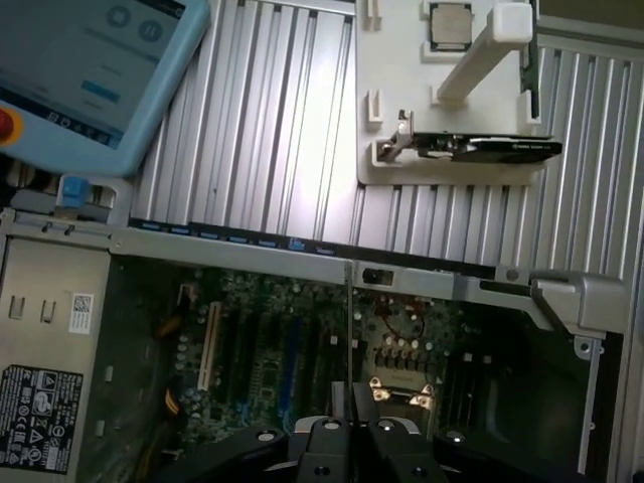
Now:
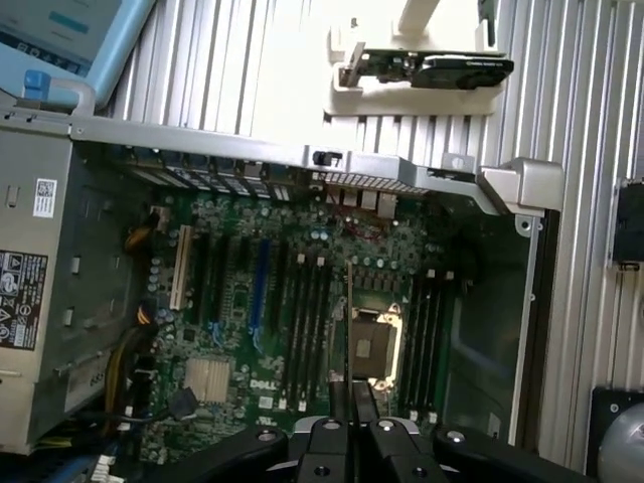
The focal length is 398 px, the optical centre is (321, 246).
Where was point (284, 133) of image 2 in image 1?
[316, 202]
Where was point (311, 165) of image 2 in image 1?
[361, 283]
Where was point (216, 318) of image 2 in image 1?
[245, 398]
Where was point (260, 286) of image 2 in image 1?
[290, 365]
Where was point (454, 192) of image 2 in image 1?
[507, 306]
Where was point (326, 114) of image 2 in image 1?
[360, 183]
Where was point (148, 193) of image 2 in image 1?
[177, 269]
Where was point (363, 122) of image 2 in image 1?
[398, 190]
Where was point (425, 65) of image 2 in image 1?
[469, 147]
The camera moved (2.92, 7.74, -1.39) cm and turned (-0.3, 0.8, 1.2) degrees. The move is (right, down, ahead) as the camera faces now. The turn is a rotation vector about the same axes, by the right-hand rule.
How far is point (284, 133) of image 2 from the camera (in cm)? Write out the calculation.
Same point in image 1: (316, 202)
Lens distortion: small
Without the rotation = (316, 202) rotated by (0.3, -0.8, -1.2) degrees = (309, 200)
Parallax in y = 200 − 133 = 67 px
Pixels from centre = 200 − 246 = -46 px
Depth = (focal length × move down − pixels from centre × move ahead) / parallax = (398 × 7.74 − (-46) × (-1.39)) / 67 = (3080.52 − 63.94) / 67 = 3016.58 / 67 = 45.0 cm
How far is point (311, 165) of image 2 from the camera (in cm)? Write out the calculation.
Same point in image 1: (361, 283)
Lens distortion: small
Without the rotation = (361, 283) rotated by (0.3, -0.8, -1.2) degrees = (356, 280)
Parallax in y = 280 − 165 = 115 px
Pixels from centre = 280 − 246 = 34 px
Depth = (focal length × move down − pixels from centre × move ahead) / parallax = (398 × 7.74 − 34 × (-1.39)) / 115 = (3080.52 − (-47.26)) / 115 = 3127.78 / 115 = 27.2 cm
